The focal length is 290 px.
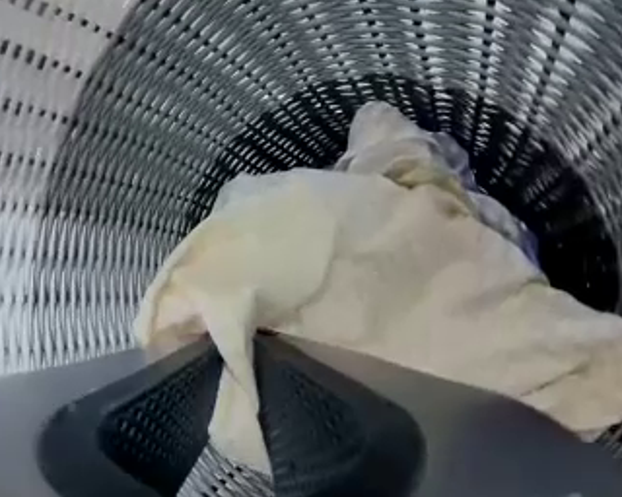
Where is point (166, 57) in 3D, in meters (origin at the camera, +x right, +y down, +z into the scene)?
(-0.105, -0.145, 0.174)

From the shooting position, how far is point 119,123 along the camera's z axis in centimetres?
18.9

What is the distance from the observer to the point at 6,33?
0.086 meters

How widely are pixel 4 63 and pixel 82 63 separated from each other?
55 mm

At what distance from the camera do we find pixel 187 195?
11.14 inches

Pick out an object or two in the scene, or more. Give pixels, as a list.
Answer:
- pale yellow crumpled cloth (393,282)

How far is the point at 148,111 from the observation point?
199 mm

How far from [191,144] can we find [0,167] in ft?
0.560

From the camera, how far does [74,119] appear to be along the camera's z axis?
161mm

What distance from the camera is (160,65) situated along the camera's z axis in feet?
0.578

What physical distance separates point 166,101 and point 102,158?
7.5 centimetres

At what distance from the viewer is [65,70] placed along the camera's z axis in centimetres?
13.2

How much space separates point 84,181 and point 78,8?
144 millimetres

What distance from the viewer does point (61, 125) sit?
0.513 feet

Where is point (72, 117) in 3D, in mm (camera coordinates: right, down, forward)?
(-176, -95, 158)
